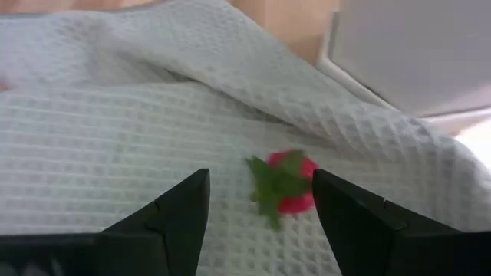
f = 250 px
Question: For this frame, decide whether the end effector is aligned with the red berry to within 2 inches.
A. Yes B. No
Answer: A. Yes

